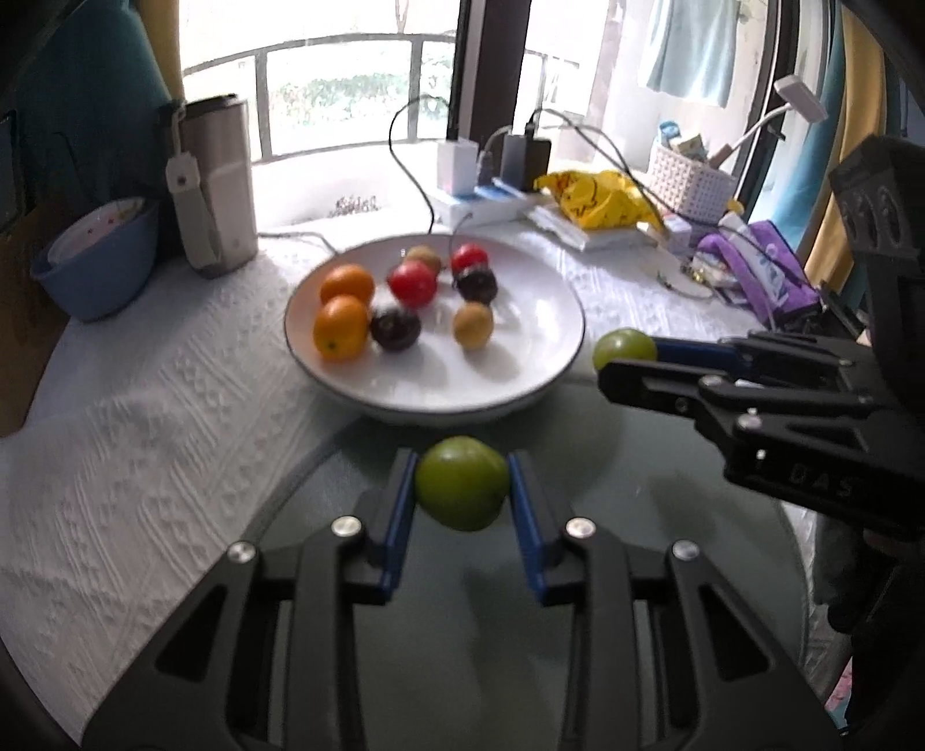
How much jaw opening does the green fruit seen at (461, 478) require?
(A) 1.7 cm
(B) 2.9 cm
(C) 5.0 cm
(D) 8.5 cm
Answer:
(B) 2.9 cm
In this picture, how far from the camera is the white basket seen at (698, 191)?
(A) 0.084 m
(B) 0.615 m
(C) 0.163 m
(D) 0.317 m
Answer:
(D) 0.317 m
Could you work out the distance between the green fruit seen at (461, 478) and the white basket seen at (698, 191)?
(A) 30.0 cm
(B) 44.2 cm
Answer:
(B) 44.2 cm
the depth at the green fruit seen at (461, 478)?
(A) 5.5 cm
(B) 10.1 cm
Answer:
(B) 10.1 cm
